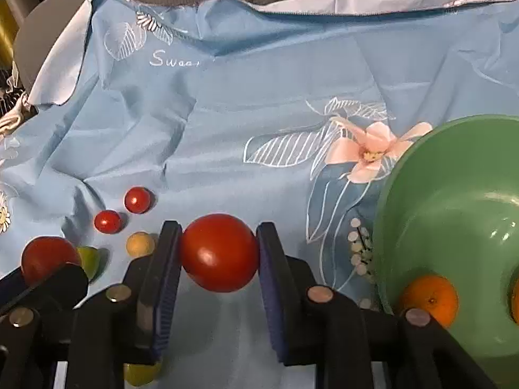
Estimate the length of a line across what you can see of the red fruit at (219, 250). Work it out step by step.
Actual size ~ 2.8 cm
Edges: (219, 213), (219, 291)
Size in pixels = 291 - 213 = 78 px
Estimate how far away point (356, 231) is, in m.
0.21
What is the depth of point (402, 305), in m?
0.17
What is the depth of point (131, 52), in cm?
54.9
